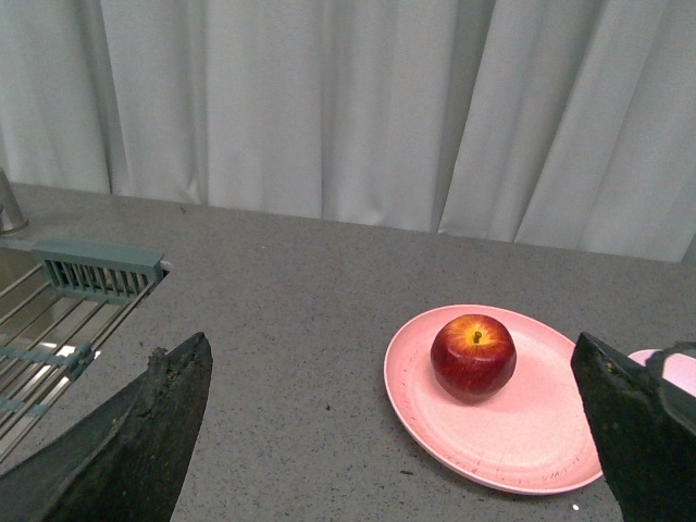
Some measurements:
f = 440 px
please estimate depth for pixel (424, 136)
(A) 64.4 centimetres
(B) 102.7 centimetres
A
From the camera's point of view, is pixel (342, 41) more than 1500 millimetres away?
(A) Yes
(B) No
B
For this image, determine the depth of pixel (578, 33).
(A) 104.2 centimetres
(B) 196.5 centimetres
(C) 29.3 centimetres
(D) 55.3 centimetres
D
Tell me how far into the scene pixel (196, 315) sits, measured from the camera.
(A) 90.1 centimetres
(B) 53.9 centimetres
B
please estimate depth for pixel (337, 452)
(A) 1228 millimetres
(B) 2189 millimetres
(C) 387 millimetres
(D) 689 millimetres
C
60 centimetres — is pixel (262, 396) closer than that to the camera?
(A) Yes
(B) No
A
